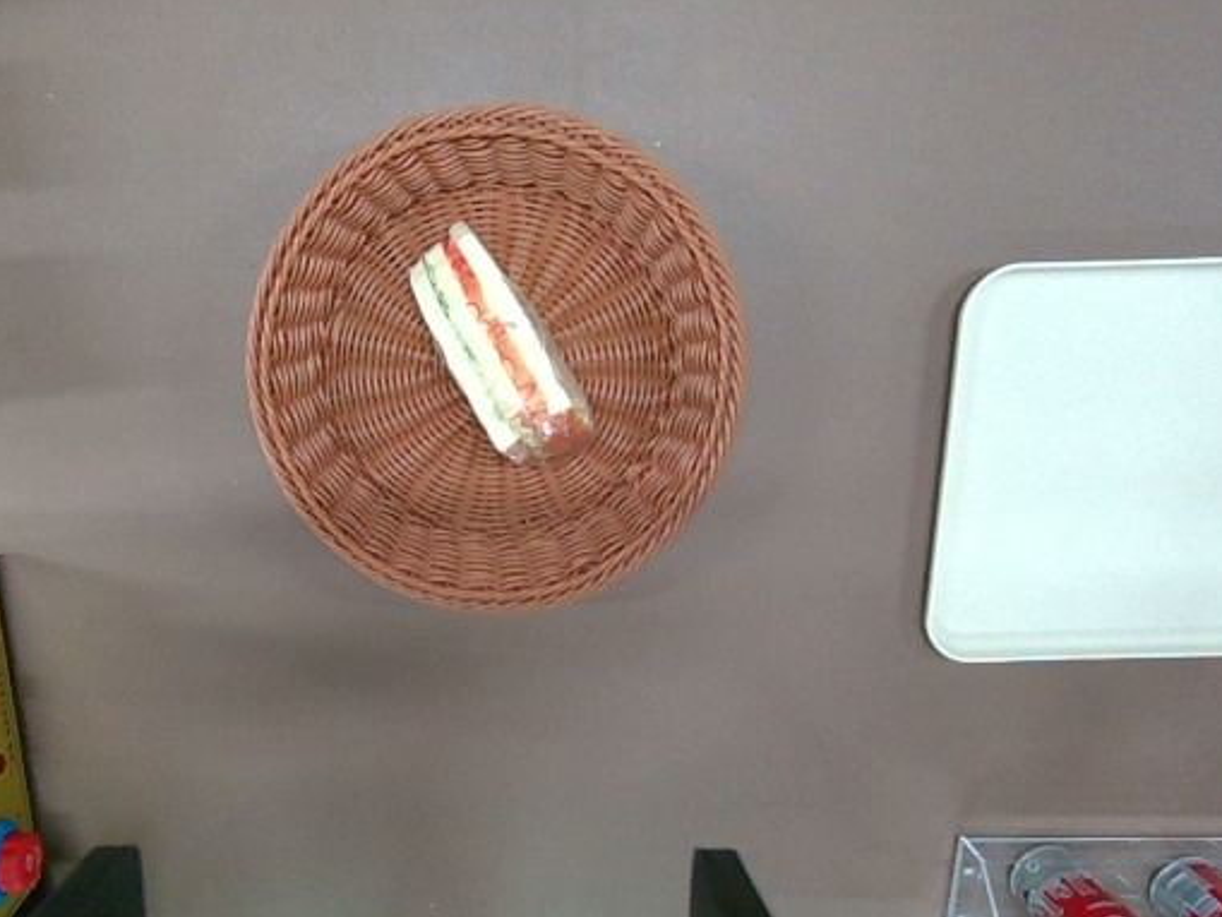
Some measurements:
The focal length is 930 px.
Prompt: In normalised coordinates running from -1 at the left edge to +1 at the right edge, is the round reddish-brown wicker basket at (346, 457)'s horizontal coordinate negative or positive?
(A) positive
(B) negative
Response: (B) negative

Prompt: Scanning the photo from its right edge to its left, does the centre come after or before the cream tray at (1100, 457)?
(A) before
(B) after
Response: (B) after

